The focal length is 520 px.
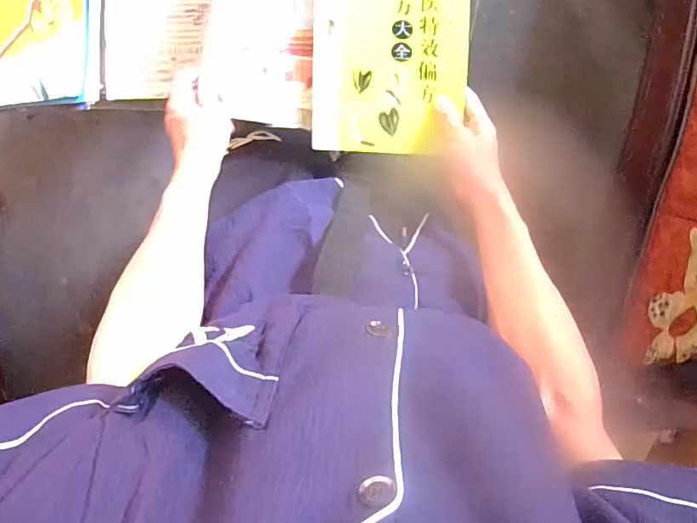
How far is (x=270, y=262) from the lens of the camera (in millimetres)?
461

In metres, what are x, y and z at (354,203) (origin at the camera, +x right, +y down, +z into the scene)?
(0.006, -0.060, 0.536)

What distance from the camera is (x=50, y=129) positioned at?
121.2 cm

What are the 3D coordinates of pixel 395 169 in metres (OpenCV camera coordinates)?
(0.065, -0.128, 0.717)

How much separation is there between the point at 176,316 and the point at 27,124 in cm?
113.9

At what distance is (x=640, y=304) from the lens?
3.697 feet

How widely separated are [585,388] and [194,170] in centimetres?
41.2

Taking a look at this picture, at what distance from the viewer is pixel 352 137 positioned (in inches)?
23.15

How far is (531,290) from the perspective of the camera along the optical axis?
1.442 feet

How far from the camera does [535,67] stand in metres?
1.181

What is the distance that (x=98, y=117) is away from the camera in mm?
1261

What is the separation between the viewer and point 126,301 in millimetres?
393

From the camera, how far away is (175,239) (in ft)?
1.489

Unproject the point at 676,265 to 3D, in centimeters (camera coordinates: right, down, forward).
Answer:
(78.7, -1.8, 107.4)
